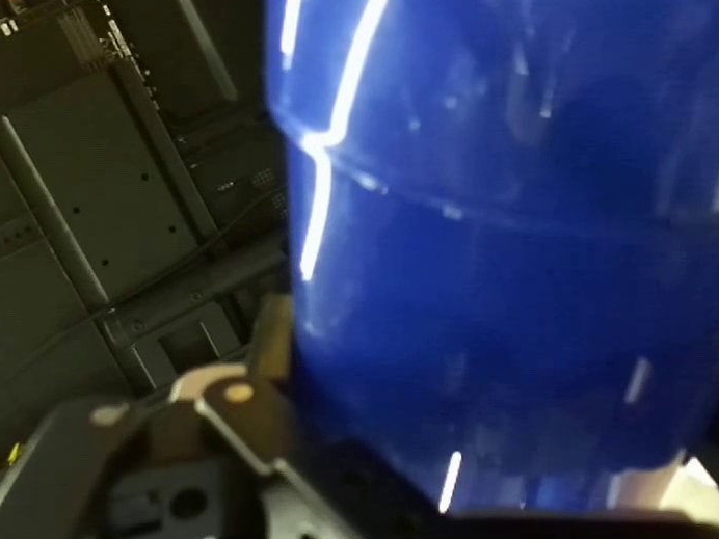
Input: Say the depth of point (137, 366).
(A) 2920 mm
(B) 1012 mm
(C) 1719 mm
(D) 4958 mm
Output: (B)
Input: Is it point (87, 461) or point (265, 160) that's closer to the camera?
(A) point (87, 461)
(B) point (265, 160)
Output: (A)
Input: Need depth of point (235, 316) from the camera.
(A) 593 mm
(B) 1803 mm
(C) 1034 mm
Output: (C)
